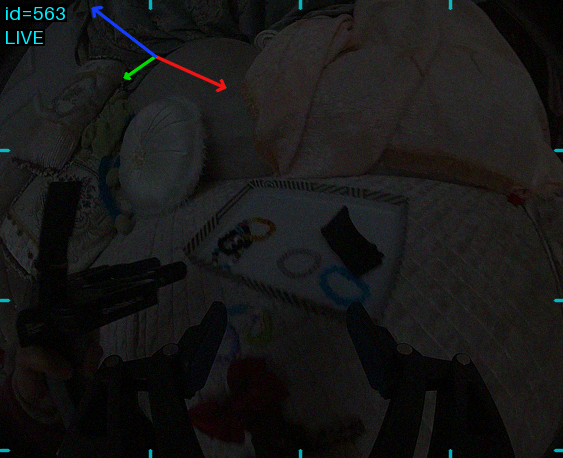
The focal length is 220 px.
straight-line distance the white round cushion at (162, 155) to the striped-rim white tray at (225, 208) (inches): 11.0
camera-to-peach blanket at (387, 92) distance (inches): 12.1
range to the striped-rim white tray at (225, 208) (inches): 16.6
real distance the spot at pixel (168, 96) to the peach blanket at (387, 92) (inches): 25.2
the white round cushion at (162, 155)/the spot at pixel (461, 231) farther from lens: white round cushion at (162, 155)
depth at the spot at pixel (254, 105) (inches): 18.1
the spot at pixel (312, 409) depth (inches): 6.9
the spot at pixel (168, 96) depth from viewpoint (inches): 19.6
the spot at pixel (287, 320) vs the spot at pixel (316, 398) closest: spot at pixel (316, 398)
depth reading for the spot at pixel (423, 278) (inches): 9.8
